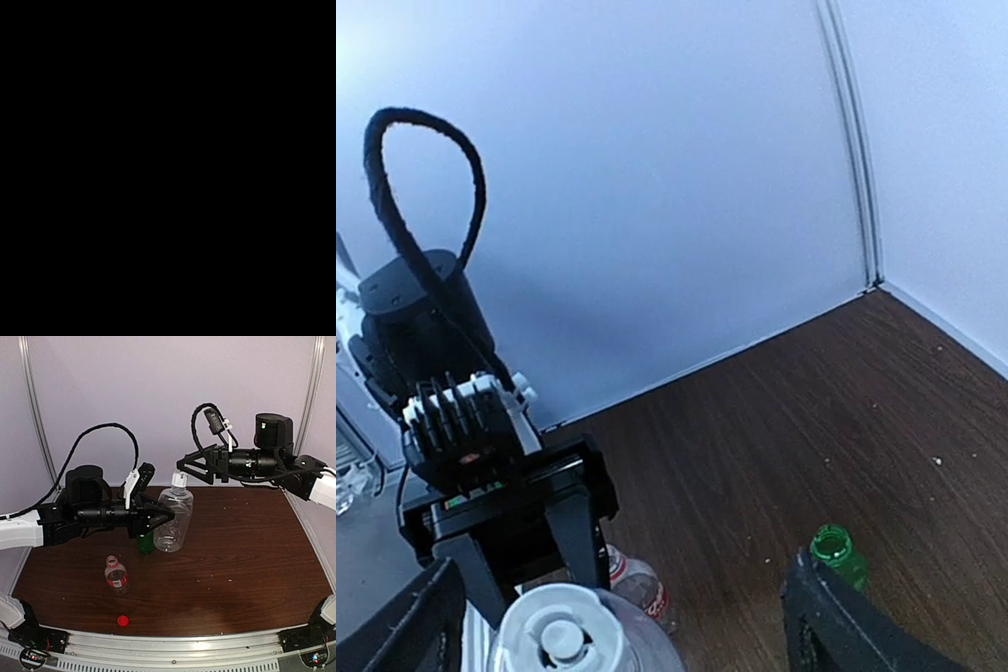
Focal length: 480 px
Taken left-right from the claw, the cap at 557,637 is located 1.5 cm left.
For the arm to point straight at the cap at 557,637, its up/down shift in the gripper's own frame is 1.3 cm down.
